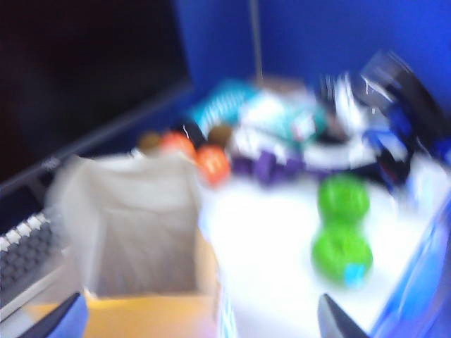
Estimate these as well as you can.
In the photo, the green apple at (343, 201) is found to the right of the gripper.
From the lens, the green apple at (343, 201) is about 49.6 cm away.
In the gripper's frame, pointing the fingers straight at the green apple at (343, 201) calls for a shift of 17.9 cm right and 20.4 cm down.
